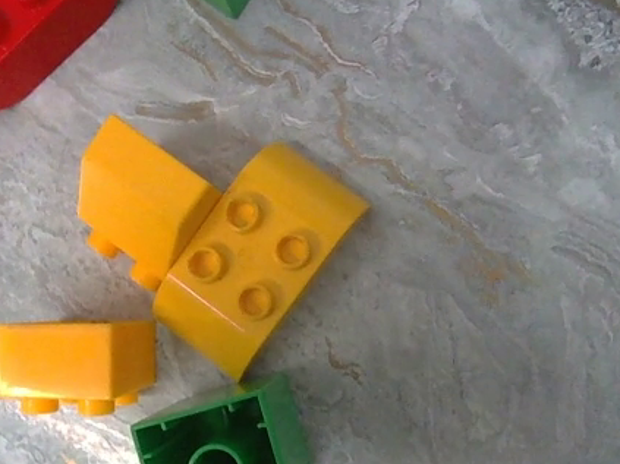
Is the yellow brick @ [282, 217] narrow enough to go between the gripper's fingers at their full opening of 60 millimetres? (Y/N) Y
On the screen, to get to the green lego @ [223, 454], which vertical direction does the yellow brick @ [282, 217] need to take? down
